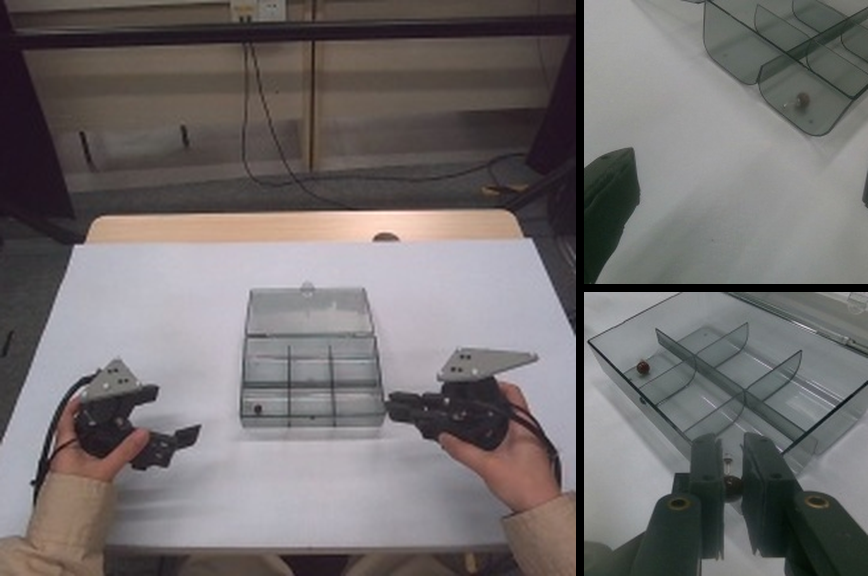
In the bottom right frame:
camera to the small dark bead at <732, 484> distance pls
Approximately 3.6 in.
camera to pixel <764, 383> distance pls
Approximately 8.3 in.
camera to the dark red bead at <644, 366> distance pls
Approximately 9.9 in.
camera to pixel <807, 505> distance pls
Approximately 2.7 in.
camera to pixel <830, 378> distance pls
Approximately 8.8 in.
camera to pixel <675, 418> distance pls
Approximately 8.7 in.
